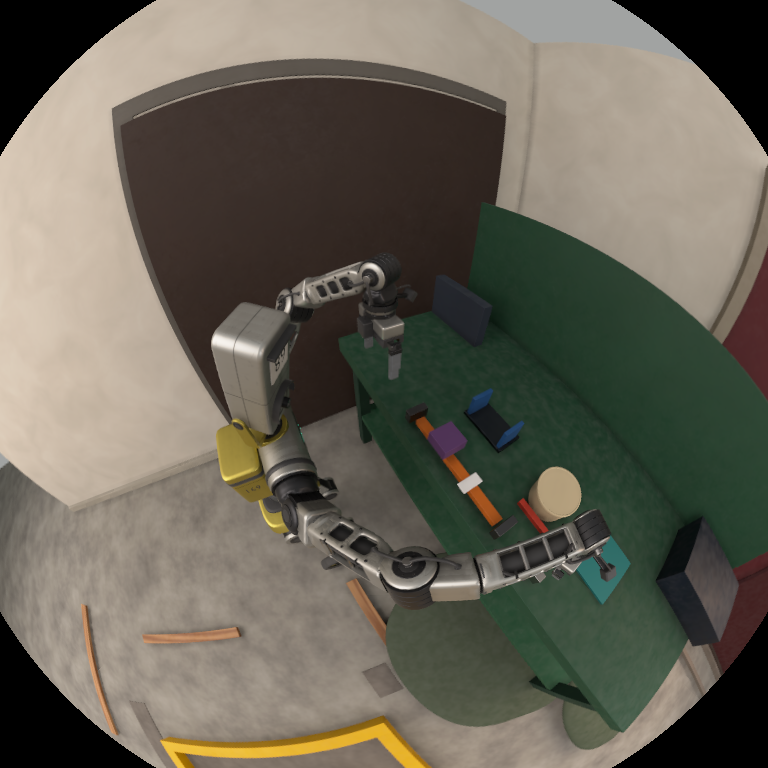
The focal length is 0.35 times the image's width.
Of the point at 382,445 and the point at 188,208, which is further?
the point at 382,445

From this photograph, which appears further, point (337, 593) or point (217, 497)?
point (217, 497)

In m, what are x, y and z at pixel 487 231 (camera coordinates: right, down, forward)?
(0.568, -0.837, 1.240)

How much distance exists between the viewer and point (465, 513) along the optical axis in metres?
0.768

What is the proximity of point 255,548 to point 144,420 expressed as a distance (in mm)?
1145

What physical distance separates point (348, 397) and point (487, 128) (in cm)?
221.4

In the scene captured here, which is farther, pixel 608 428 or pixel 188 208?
pixel 608 428

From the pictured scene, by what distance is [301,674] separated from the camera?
0.844 meters

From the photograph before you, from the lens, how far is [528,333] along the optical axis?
4.204ft

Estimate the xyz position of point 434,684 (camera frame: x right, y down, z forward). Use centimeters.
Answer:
(27.1, 161.5, 76.9)

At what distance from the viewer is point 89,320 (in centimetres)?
75.7

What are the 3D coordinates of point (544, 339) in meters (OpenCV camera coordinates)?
(0.821, -0.228, 1.197)

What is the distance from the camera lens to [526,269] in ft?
3.712

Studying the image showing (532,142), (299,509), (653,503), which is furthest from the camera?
(532,142)

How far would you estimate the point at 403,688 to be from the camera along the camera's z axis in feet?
2.644

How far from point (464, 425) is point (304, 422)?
1427mm

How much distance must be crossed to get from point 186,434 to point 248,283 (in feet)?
4.036

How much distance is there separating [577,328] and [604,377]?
0.848 feet

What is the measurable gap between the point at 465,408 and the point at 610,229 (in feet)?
5.131

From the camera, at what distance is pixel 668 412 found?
65.0cm

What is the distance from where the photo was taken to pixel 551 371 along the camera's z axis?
4.002ft

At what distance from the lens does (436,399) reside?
1096 mm

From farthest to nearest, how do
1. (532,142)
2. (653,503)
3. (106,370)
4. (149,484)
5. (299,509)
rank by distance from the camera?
(149,484), (532,142), (106,370), (653,503), (299,509)
